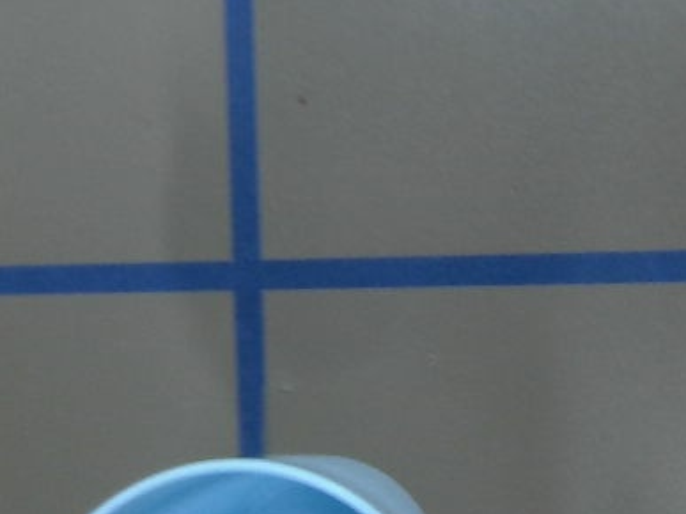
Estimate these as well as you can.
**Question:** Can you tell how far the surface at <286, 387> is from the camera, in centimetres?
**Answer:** About 27.9 cm from the camera.

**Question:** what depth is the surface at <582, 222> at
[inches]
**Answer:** I'd estimate 10.2 in.

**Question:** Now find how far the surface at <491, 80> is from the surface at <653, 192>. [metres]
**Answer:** approx 0.062 m

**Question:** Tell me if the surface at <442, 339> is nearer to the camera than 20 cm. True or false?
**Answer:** false

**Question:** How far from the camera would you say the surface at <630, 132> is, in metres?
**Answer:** 0.254 m from the camera.

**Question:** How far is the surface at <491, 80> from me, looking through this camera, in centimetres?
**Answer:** It's about 26.1 cm away.

